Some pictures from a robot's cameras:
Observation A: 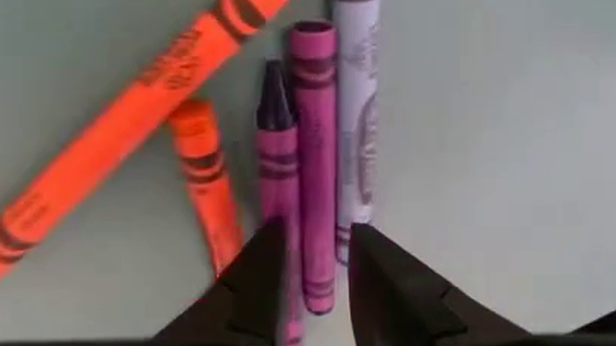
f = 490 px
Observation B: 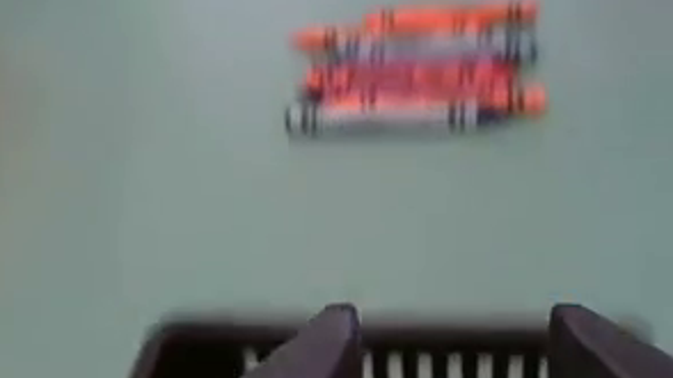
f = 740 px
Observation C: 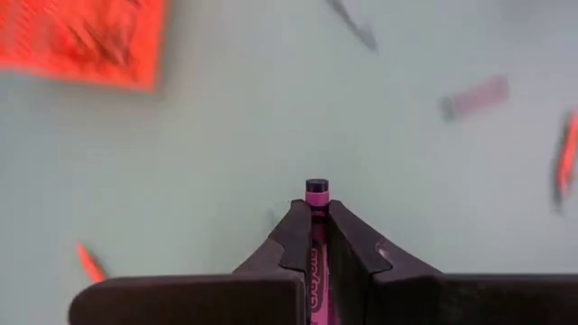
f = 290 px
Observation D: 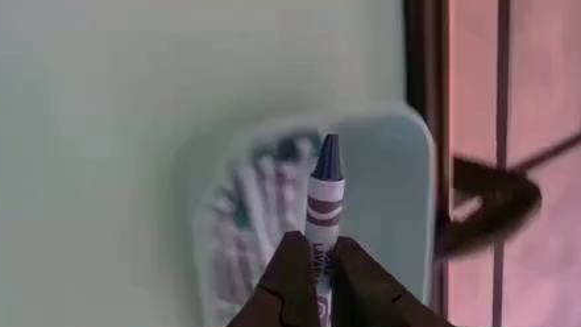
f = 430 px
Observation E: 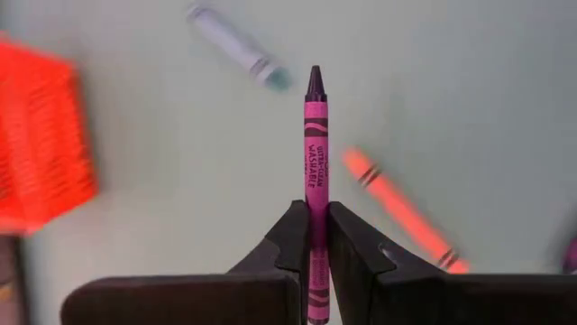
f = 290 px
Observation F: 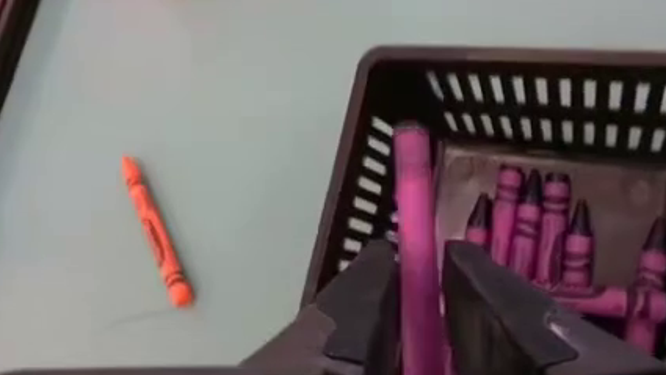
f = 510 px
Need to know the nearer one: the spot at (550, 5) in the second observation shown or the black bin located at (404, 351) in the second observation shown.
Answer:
Looks like the black bin located at (404, 351) in the second observation shown.
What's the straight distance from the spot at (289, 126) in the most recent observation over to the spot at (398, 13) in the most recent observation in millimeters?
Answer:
Close to 78 millimeters.
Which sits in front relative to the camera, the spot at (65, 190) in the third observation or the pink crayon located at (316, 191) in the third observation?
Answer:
I'd say the pink crayon located at (316, 191) in the third observation.
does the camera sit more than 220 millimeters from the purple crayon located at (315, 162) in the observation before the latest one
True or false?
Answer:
False
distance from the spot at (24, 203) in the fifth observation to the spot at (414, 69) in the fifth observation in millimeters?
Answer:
I get 351 millimeters.
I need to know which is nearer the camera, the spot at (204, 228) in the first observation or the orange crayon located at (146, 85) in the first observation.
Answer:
That would be the orange crayon located at (146, 85) in the first observation.
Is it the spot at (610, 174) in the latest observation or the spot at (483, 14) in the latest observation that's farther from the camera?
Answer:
The spot at (483, 14) in the latest observation is deeper.
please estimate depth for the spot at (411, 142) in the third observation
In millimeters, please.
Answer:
328 millimeters.
